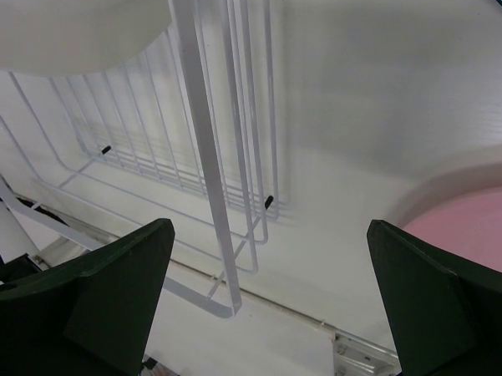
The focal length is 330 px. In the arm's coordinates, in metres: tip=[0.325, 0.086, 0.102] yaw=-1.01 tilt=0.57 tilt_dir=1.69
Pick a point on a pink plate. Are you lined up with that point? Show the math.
Pink plate: at (485, 227)
Spot straight below the gripper: (351, 125)
Error right in the picture ≈ 0.102 m
Error up in the picture ≈ -0.050 m
Picture right, in the arm's axes = (cos(yaw), sin(yaw)) = (cos(-1.01), sin(-1.01)) = (0.532, -0.847)
Picture up, in the arm's axes = (-sin(yaw), cos(yaw)) = (0.847, 0.532)
Move = error right × picture right + error up × picture up = 0.102 × (0.532, -0.847) + (-0.050) × (0.847, 0.532) = (0.012, -0.113) m
Target = tip + move = (0.325, 0.086) + (0.012, -0.113) = (0.337, -0.027) m
Distance to move = √(0.012² + (-0.113)²) = 0.114 m
Lined up (within 0.02 m)? 0.114 ≥ 0.02, so no
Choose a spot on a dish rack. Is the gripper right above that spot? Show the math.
Dish rack: at (123, 129)
Spot straight below the gripper: (351, 125)
Error right in the picture ≈ -0.260 m
Error up in the picture ≈ -0.068 m
Picture right, in the arm's axes = (cos(yaw), sin(yaw)) = (cos(-1.01), sin(-1.01)) = (0.532, -0.847)
Picture up, in the arm's axes = (-sin(yaw), cos(yaw)) = (0.847, 0.532)
Move = error right × picture right + error up × picture up = -0.260 × (0.532, -0.847) + (-0.068) × (0.847, 0.532) = (-0.196, 0.184) m
Target = tip + move = (0.325, 0.086) + (-0.196, 0.184) = (0.129, 0.270) m
Distance to move = √((-0.196)² + 0.184²) = 0.269 m
Lined up (within 0.02 m)? 0.269 ≥ 0.02, so no
